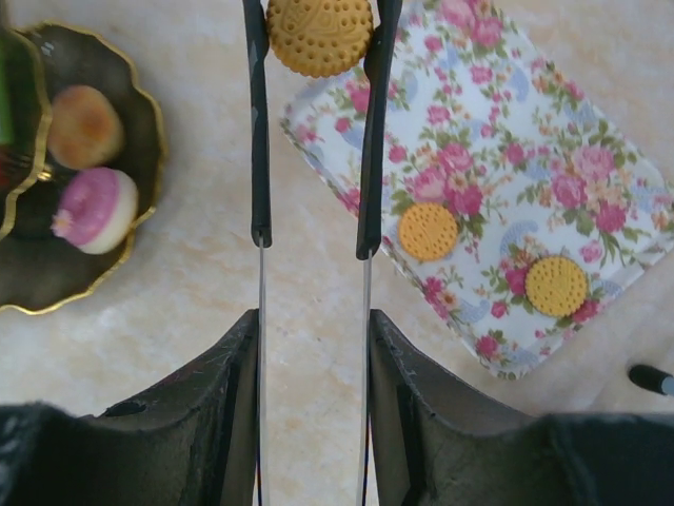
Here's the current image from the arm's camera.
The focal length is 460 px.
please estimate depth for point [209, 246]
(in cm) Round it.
The depth is 39 cm.
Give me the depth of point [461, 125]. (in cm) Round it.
Around 39 cm.
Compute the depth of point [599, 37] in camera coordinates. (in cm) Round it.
It's about 40 cm away.
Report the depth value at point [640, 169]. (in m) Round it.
0.38 m or so.
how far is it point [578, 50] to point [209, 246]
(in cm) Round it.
37 cm
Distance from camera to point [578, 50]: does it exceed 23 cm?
yep
